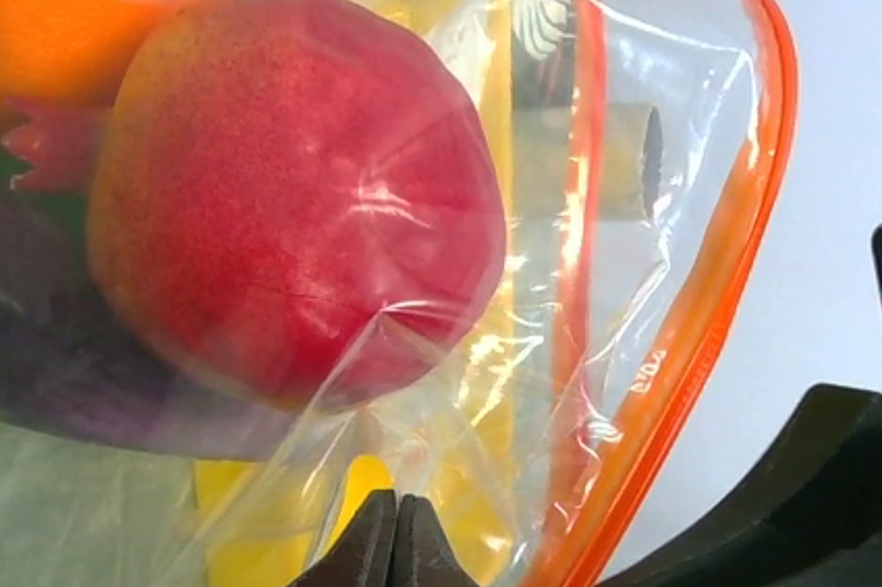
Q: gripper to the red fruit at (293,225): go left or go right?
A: left
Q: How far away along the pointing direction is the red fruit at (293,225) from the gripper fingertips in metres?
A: 0.030
